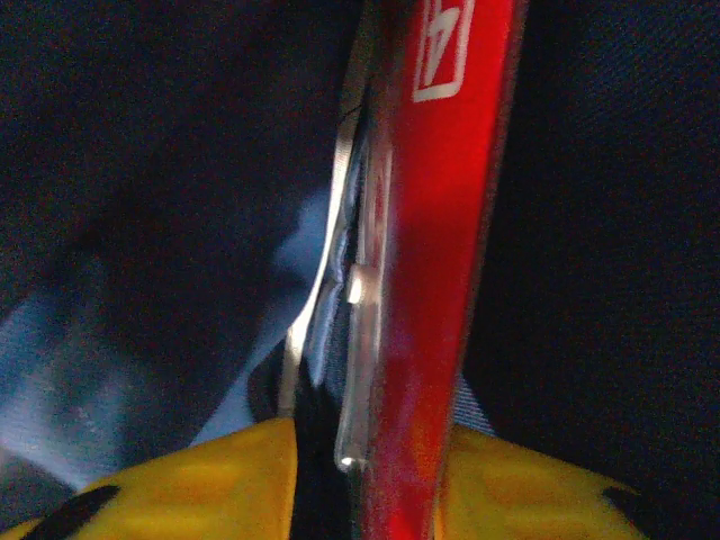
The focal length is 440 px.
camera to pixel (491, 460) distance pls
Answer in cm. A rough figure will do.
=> approx. 7 centimeters
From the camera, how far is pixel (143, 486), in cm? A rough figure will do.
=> approx. 6 centimeters
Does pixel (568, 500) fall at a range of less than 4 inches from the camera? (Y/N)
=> Y
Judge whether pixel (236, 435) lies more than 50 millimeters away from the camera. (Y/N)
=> Y
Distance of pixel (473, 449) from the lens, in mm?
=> approx. 76 millimeters
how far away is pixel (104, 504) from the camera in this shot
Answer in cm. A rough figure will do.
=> approx. 6 centimeters
